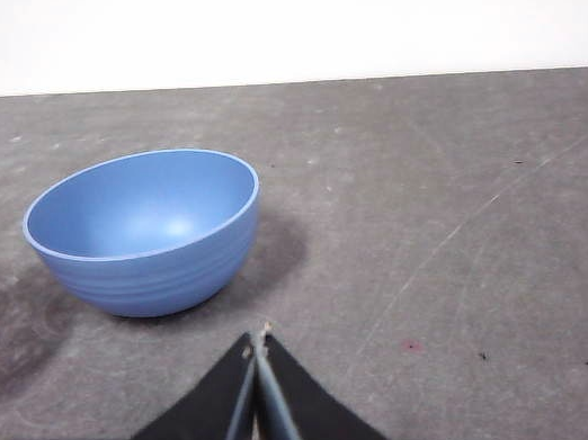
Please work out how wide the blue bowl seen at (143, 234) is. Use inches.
Around 4.9 in, I'd say.

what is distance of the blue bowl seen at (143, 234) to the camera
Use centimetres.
38.6 cm or so.

